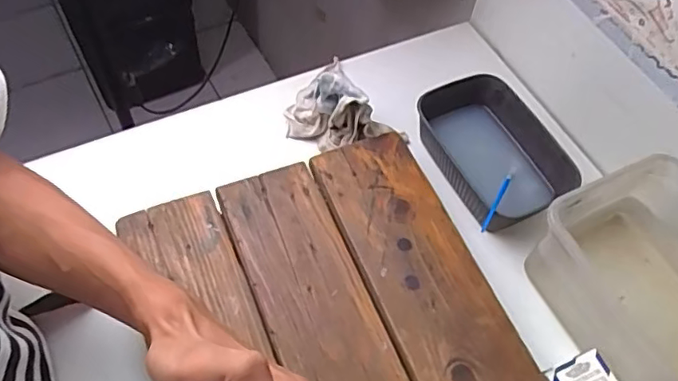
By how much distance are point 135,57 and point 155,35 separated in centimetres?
15.0

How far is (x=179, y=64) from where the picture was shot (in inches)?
66.56

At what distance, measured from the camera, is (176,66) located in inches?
66.79

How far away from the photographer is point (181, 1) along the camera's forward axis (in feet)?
4.763

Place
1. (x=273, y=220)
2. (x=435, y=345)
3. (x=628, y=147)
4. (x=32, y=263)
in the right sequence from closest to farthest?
(x=32, y=263) → (x=435, y=345) → (x=273, y=220) → (x=628, y=147)

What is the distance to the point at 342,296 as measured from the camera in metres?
0.481

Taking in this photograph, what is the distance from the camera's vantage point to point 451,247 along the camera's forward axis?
51.7cm

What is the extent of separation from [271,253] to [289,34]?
113.4cm

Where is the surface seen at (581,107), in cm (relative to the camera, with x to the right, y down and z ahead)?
(26.4, -9.1, 62.0)

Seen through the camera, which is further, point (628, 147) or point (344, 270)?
point (628, 147)

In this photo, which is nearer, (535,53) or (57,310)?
(57,310)

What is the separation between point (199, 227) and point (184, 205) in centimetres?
2.7

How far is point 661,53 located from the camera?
514 millimetres

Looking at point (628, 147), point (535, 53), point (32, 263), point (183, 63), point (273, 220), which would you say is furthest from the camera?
point (183, 63)

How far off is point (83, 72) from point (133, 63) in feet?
0.629

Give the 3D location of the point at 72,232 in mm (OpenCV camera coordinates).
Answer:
(-180, 28, 383)

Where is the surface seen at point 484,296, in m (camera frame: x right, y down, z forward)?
(0.127, 0.093, 0.494)

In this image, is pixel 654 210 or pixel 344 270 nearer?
pixel 344 270

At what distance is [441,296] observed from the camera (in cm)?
48.9

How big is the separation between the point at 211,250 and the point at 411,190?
0.638 feet

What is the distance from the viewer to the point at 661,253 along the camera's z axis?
0.547 m

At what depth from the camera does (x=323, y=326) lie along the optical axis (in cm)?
46.7

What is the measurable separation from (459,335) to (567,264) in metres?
0.124
